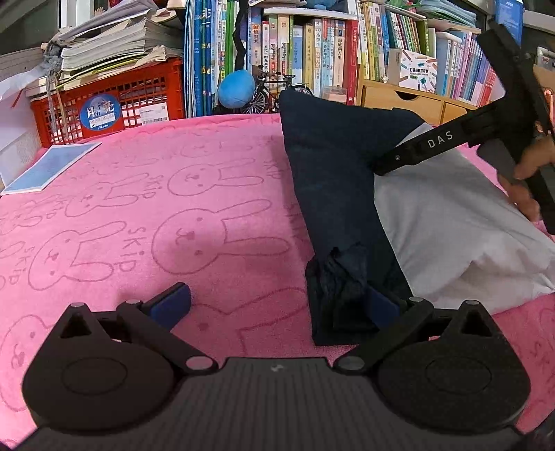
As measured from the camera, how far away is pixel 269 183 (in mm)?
263

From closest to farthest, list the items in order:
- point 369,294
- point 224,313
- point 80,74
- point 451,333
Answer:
1. point 451,333
2. point 369,294
3. point 224,313
4. point 80,74

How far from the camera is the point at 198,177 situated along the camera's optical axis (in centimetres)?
27.1

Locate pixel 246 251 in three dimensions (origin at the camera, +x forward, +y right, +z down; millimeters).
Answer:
(182, -21, 19)

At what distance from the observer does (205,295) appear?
150 millimetres

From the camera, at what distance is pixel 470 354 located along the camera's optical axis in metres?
0.050

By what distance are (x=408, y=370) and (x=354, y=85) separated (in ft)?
1.833

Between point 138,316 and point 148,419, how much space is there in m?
0.047

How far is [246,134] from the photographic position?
0.388 metres

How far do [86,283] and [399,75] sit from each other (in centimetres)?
64.6

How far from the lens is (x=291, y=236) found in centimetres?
19.6

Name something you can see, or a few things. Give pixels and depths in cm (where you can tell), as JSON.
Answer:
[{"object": "navy-and-white garment", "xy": [333, 180]}, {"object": "pink bunny cloth", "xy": [146, 215], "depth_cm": 21.6}]

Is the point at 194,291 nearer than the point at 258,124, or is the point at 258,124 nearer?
the point at 194,291

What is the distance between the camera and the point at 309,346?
12.3 cm

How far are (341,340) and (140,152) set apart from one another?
1.210 feet

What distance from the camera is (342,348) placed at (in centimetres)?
11.7

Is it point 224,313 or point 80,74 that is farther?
point 80,74

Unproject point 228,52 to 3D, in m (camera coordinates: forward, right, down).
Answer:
(0.412, -0.092, -0.331)
